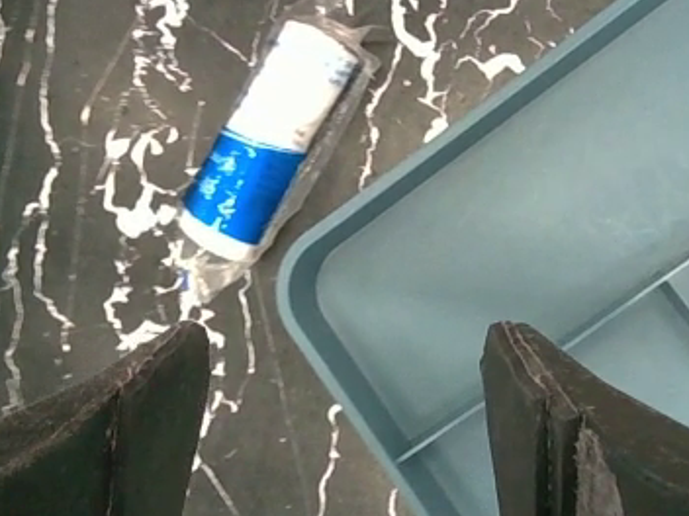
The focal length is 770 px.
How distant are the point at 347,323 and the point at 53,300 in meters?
0.125

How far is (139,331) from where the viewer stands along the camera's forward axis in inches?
12.11

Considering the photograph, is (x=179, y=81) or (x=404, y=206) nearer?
(x=404, y=206)

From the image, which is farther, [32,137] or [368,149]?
[32,137]

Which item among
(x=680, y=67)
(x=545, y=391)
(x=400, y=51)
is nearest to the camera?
(x=545, y=391)

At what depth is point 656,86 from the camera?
0.250 m

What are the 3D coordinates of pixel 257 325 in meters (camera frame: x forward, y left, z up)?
(0.294, 0.032, -0.025)

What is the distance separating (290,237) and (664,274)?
0.433 ft

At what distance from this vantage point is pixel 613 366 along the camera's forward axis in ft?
0.835

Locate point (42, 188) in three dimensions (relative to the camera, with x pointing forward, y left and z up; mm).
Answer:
(318, 122, 28)

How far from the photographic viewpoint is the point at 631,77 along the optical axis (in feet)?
0.827

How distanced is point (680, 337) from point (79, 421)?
0.211m

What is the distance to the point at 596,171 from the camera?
256mm

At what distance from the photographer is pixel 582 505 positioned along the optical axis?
81 millimetres

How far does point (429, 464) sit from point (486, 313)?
5.7cm

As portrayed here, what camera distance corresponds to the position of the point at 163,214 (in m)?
0.304

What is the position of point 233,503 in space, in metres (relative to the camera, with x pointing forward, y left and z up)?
(0.298, 0.042, -0.094)

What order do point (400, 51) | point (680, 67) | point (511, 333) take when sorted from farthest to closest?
point (400, 51)
point (680, 67)
point (511, 333)

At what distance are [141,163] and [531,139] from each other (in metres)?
0.150

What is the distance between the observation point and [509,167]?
0.263 metres

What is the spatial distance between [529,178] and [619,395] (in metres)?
0.169

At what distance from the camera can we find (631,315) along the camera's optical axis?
0.253 m
